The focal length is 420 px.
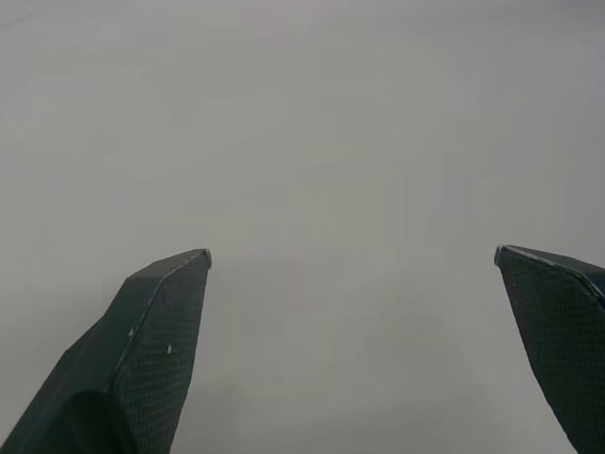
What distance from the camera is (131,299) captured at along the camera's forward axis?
68mm

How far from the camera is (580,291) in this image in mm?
70

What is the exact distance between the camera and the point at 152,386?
0.216ft

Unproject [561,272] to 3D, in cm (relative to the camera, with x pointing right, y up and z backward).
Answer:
(4.7, -0.8, -7.6)

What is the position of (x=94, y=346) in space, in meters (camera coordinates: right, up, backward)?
(-0.030, -0.017, -0.060)

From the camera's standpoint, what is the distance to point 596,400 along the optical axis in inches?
2.62

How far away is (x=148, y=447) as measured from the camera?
0.211ft

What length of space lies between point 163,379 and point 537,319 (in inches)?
2.84

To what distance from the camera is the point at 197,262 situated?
9.1 centimetres

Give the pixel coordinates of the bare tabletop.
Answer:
(316, 134)

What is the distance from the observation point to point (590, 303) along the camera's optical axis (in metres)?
0.068

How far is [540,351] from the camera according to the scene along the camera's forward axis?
8.2 centimetres
